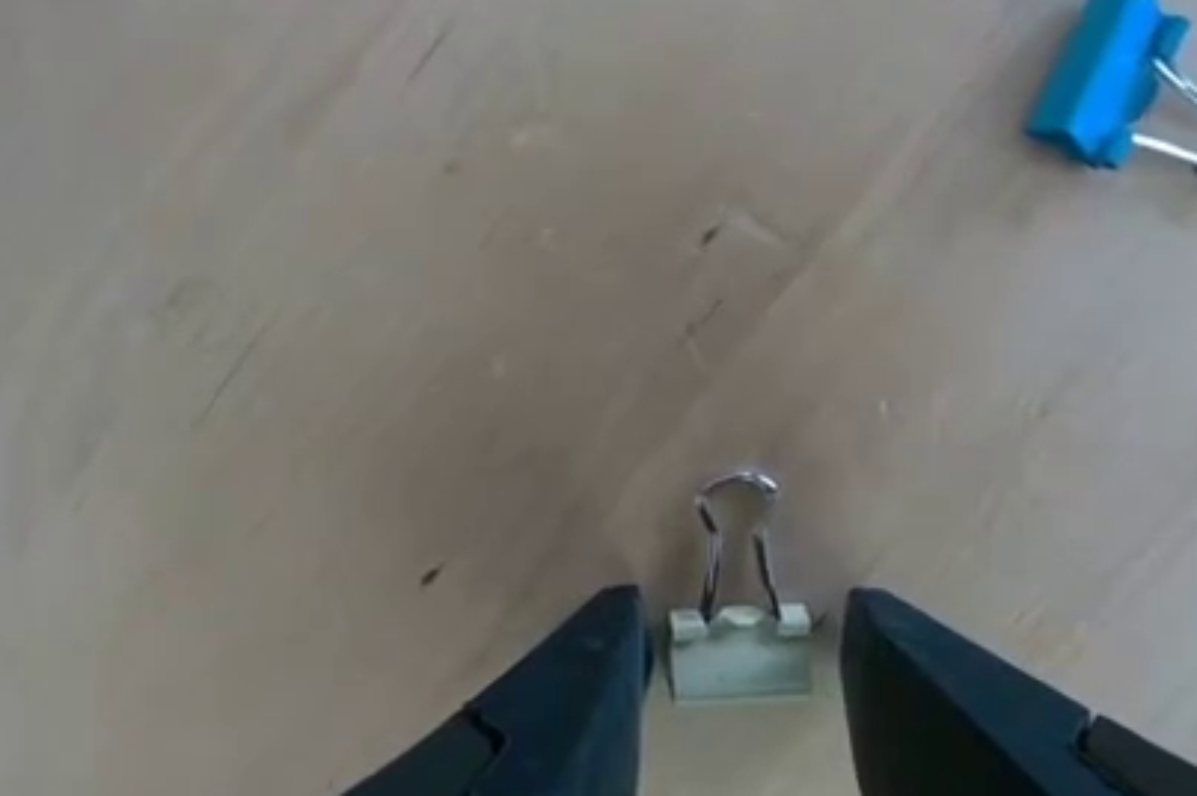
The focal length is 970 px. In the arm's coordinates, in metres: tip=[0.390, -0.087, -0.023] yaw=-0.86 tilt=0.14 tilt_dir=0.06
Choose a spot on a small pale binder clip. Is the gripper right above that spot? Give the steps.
Small pale binder clip: pixel (741, 634)
Going straight down, the gripper lands at: (715, 631)
Offset right in the picture ~ 0.001 m
Offset up in the picture ~ 0.004 m
Picture right, in the arm's axes = (cos(yaw), sin(yaw)) = (cos(-0.86), sin(-0.86)) = (0.652, -0.758)
Picture up, in the arm's axes = (-sin(yaw), cos(yaw)) = (0.758, 0.652)
Move = offset right * picture right + offset up * picture up = 0.001 * (0.652, -0.758) + 0.004 * (0.758, 0.652) = (0.004, 0.002) m
New position = tip + move = (0.390, -0.087) + (0.004, 0.002) = (0.394, -0.085) m
Distance to move = sqrt(0.004**2 + 0.002**2) = 0.004 m
Lined up (within 0.02 m)? 0.004 < 0.02, so yes
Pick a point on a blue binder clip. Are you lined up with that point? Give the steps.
Blue binder clip: pixel (1106, 75)
Going straight down, the gripper lands at: (715, 631)
Offset right in the picture ~ 0.031 m
Offset up in the picture ~ 0.058 m
Picture right, in the arm's axes = (cos(yaw), sin(yaw)) = (cos(-0.86), sin(-0.86)) = (0.652, -0.758)
Picture up, in the arm's axes = (-sin(yaw), cos(yaw)) = (0.758, 0.652)
Move = offset right * picture right + offset up * picture up = 0.031 * (0.652, -0.758) + 0.058 * (0.758, 0.652) = (0.064, 0.014) m
New position = tip + move = (0.390, -0.087) + (0.064, 0.014) = (0.454, -0.073) m
Distance to move = sqrt(0.064**2 + 0.014**2) = 0.066 m
Lined up (within 0.02 m)? 0.066 >= 0.02, so no
